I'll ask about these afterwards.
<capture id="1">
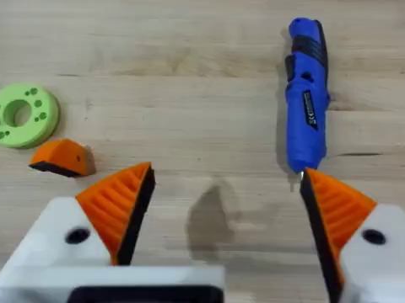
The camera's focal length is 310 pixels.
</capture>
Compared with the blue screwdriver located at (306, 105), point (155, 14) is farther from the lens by 9.2 cm.
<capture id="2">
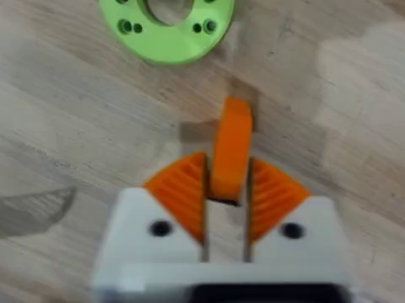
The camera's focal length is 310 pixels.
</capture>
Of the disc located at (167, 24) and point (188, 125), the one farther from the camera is point (188, 125).
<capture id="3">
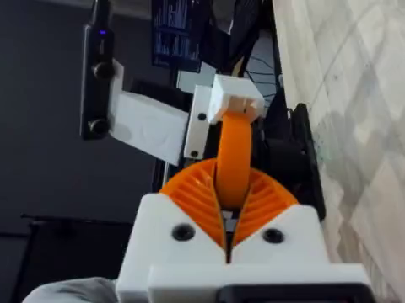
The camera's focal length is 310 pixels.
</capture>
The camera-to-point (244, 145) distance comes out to 18.3 cm.
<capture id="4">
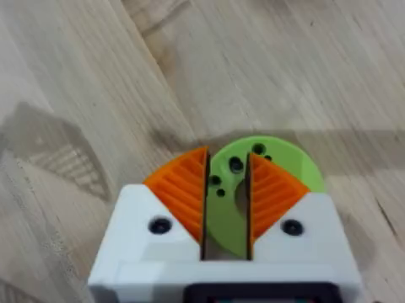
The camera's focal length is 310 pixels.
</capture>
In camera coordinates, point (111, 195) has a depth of 24.6 cm.
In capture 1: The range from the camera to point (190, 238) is 38.1 cm.
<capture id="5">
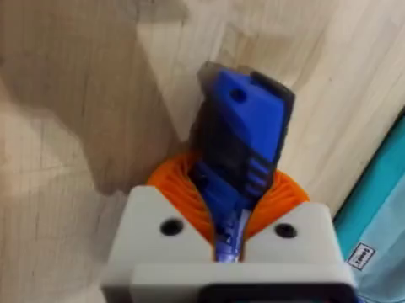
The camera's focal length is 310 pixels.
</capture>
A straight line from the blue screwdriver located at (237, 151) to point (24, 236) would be 12.8 cm long.
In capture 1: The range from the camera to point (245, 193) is 38.7 cm.
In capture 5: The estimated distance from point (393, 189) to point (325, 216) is 20.3 cm.
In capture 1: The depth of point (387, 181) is 37.6 cm.
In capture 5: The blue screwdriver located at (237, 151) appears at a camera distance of 16.3 cm.
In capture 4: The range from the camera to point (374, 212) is 22.1 cm.
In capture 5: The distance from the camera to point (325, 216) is 13.5 cm.
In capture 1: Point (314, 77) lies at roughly 37.2 cm from the camera.
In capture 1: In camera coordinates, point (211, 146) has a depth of 40.3 cm.
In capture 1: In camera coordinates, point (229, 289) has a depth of 36.4 cm.
